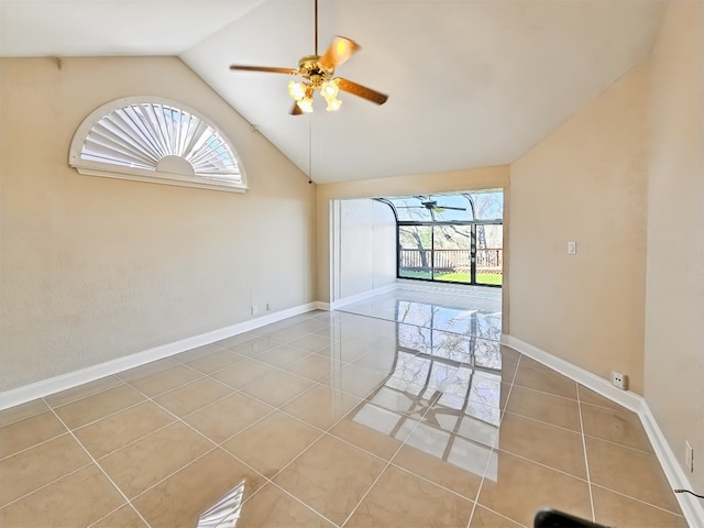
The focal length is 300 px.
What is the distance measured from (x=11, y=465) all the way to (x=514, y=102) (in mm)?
4641

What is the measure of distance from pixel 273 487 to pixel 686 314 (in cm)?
244

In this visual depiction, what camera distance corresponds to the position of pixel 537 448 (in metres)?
1.98

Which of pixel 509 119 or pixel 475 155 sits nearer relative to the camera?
pixel 509 119

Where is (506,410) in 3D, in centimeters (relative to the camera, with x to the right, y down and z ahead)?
(122, 116, 240)

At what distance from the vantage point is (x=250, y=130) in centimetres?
429

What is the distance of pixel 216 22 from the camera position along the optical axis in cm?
287

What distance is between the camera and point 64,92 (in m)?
2.71

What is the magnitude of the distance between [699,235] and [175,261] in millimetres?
4309

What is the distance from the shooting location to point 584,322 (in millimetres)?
2805

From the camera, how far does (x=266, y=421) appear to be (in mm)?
2285

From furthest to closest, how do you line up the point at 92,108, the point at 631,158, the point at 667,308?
the point at 92,108
the point at 631,158
the point at 667,308

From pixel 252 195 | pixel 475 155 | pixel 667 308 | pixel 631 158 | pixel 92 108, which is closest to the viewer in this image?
pixel 667 308

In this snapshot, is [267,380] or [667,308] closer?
[667,308]

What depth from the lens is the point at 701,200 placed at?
1506mm

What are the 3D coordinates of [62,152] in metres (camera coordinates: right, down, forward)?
(-2.58, -0.99, 2.71)

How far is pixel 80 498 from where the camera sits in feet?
5.35

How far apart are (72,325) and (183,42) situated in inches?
117

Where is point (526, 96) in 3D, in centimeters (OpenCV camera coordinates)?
(158, -152, 276)

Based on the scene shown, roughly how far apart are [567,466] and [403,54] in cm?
328

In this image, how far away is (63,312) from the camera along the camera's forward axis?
109 inches

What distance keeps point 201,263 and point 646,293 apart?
14.3ft

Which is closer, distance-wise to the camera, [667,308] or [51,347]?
[667,308]
